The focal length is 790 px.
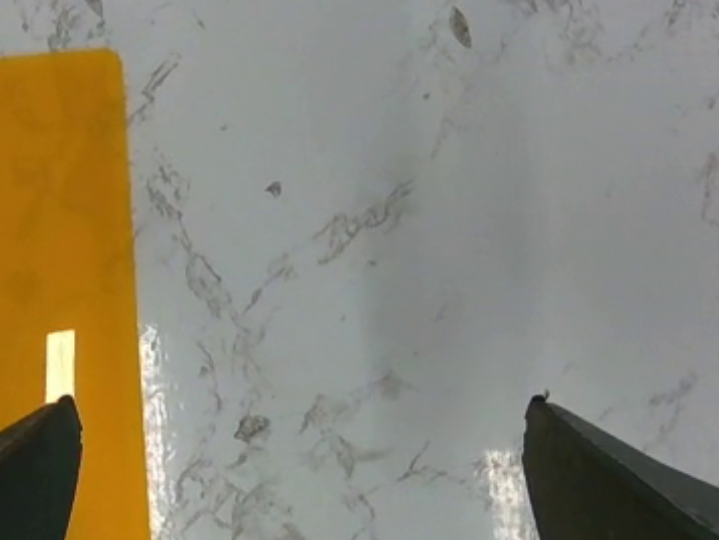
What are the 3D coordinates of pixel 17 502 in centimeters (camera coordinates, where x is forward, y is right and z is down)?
(11.4, -5.2, 3.5)

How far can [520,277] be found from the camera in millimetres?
261

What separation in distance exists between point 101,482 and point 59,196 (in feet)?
0.34

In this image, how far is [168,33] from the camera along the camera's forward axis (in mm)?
272

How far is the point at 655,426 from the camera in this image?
0.845ft

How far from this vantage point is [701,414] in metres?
0.26

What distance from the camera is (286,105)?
268 mm

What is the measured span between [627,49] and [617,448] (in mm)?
179

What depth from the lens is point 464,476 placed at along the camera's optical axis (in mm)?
262

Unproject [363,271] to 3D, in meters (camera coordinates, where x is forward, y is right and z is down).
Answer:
(0.265, 0.001, 0.001)

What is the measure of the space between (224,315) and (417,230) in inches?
2.82

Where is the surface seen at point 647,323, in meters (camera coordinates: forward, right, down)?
(0.258, 0.092, 0.017)

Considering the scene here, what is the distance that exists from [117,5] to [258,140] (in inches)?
2.73

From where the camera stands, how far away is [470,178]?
0.26 m

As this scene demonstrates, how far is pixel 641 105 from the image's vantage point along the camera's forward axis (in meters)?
0.26

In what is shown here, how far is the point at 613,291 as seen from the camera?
0.26 m

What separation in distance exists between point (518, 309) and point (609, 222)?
1.57 inches

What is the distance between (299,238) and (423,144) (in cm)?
5.2
